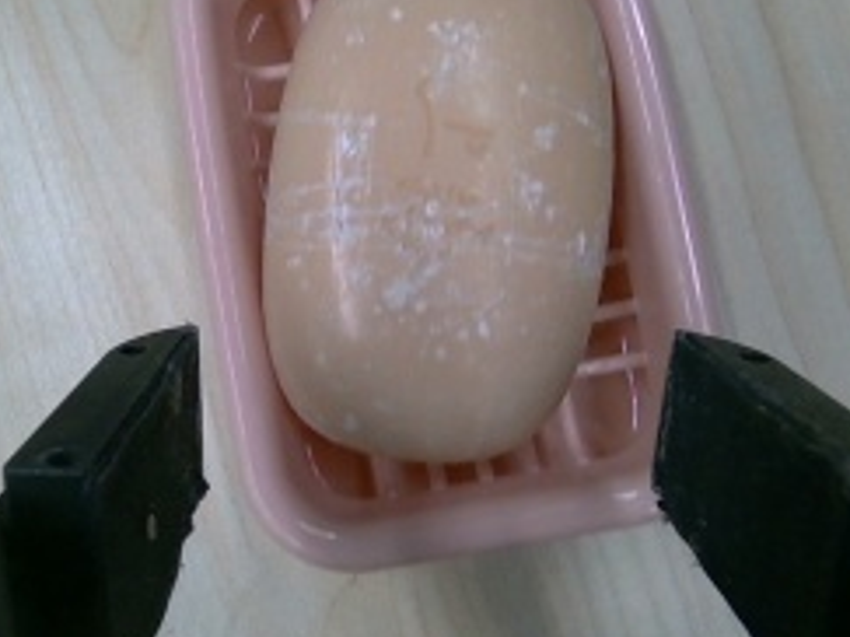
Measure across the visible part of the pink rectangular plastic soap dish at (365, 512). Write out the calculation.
Actual size ~ 8.5 cm
Edges: (204, 253), (683, 173)
Size in the image = sqrt((683 - 204)**2 + (253 - 173)**2) = 486 px
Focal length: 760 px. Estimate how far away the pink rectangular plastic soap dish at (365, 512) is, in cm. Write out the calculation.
Distance = focal length * actual size / size in the image = 760 * 8.5 / 486 = 13.3 cm
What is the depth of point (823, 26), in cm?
16.5
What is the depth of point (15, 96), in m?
0.172
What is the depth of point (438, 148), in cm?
12.1
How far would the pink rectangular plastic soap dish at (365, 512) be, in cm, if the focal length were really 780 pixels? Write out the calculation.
Distance = focal length * actual size / size in the image = 780 * 8.5 / 486 = 13.6 cm
